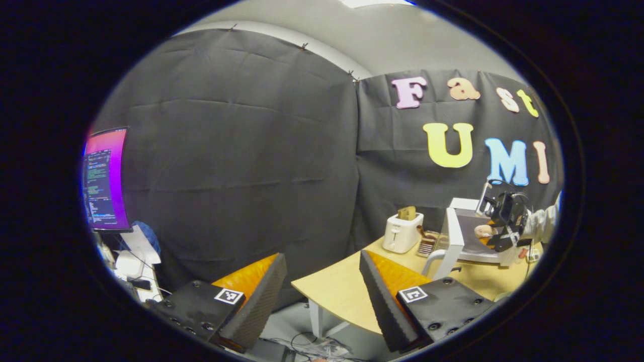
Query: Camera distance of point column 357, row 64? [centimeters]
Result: around 215.5 cm
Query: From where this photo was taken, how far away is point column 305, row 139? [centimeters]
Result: around 89.2 cm
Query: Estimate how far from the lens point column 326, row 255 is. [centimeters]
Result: around 102.2 cm
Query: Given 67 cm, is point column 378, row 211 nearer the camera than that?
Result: nope
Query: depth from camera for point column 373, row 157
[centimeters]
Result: around 114.8 cm
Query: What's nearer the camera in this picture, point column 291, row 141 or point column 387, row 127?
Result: point column 291, row 141
